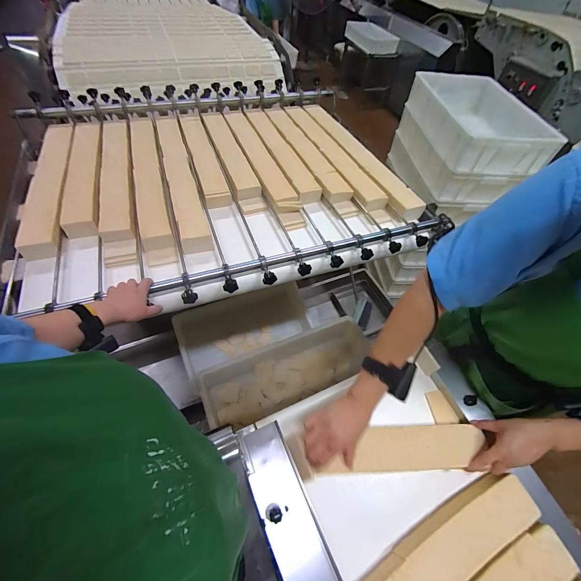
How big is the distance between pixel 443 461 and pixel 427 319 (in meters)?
0.30

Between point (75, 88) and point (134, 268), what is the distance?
4.219ft

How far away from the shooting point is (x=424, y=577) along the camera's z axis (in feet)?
1.58

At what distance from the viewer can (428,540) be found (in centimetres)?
50.6

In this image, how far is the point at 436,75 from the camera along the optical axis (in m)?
1.54

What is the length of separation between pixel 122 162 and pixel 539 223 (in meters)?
1.15

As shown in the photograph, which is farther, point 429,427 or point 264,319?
point 264,319

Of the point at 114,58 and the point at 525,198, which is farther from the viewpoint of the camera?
the point at 114,58

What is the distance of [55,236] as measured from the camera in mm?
782

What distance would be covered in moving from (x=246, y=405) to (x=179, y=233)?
703mm

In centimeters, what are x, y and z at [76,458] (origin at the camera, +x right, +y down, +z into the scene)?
(-15.5, 12.1, 22.0)

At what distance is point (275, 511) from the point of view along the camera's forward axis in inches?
20.77

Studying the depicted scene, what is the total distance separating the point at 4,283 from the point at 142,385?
71.2 centimetres

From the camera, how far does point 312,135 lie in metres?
1.18

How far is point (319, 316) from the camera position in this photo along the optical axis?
1845 mm

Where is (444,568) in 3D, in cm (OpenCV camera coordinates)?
(25.3, 45.6, 48.8)

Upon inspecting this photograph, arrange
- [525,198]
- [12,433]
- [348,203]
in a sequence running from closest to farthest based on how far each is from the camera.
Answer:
[12,433]
[525,198]
[348,203]

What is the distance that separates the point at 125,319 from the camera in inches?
24.53

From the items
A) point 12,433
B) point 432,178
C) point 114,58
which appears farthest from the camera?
point 114,58

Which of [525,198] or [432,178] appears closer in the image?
[525,198]

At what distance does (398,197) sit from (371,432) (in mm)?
719

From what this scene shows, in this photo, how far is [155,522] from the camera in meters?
0.23

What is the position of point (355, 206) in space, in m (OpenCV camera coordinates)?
(0.213, -0.274, 0.983)
